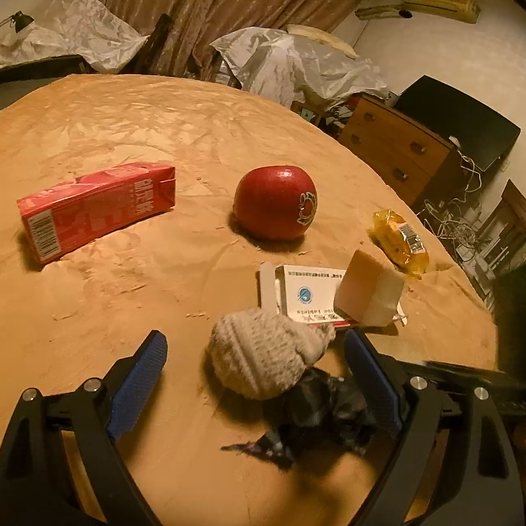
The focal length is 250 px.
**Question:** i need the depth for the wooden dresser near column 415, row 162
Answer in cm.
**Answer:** 99.7 centimetres.

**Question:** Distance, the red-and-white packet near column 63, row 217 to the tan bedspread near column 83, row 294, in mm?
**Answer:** 53 millimetres.

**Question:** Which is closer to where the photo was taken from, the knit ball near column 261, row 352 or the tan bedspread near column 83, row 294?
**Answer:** The knit ball.

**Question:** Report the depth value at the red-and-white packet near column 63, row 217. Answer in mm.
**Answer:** 124 millimetres.

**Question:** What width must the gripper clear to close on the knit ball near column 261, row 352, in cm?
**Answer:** 5.0 centimetres.

